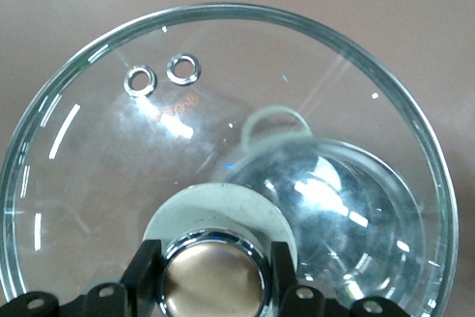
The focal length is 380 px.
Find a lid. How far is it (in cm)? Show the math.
Pixel: (270, 140)
Endpoints: (11, 143), (448, 175)
Apparent size = √((448 - 11)² + (175 - 143)²) = 438 px
Actual size ≈ 24.2 cm
Distance from the camera = focal length · actual size / apparent size = 380 · 24.2 / 438 = 21.0 cm
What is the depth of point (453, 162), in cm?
50.1
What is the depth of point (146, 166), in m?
0.219
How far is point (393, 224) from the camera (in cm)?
21.5
